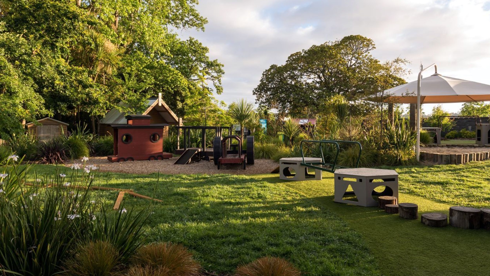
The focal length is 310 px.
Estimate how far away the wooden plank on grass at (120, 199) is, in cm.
458.2
